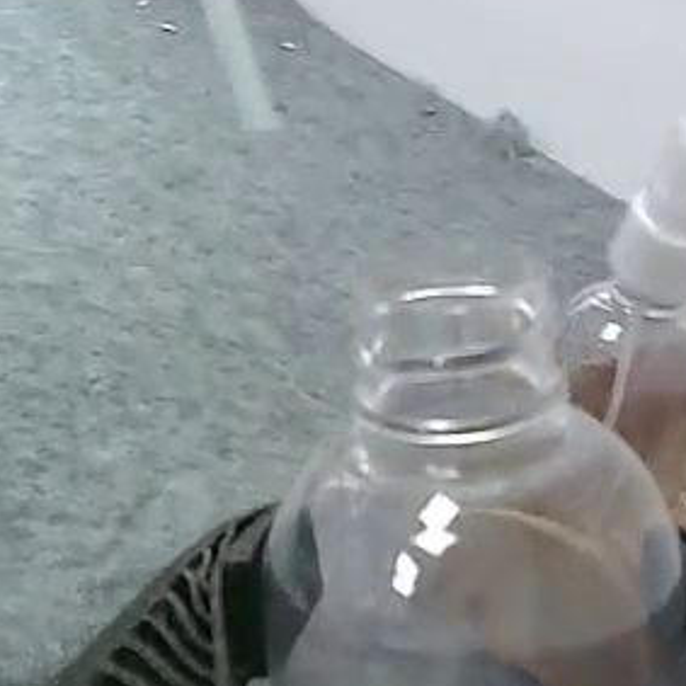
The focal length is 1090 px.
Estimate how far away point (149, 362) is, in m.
0.360
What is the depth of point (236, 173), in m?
0.490
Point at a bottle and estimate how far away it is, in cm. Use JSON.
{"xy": [476, 587], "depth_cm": 10.6}
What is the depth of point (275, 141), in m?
0.528
